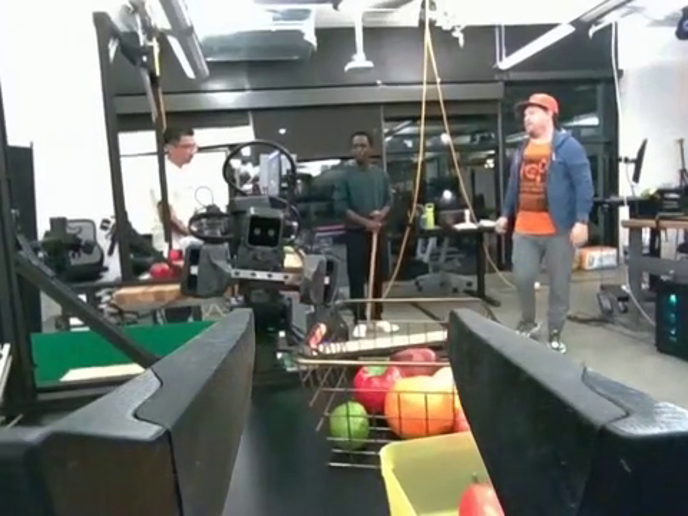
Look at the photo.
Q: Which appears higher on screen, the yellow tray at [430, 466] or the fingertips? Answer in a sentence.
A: In the 2D image, the fingertips appear higher than the yellow tray at [430, 466].
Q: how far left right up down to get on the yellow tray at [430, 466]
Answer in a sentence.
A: Aligning the claw with the yellow tray in the end effector's frame takes 85 mm right and 258 mm down.
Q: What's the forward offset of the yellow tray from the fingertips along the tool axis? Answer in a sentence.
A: Depth-wise, along the approach, the yellow tray lies in front of the fingers by 217 mm.
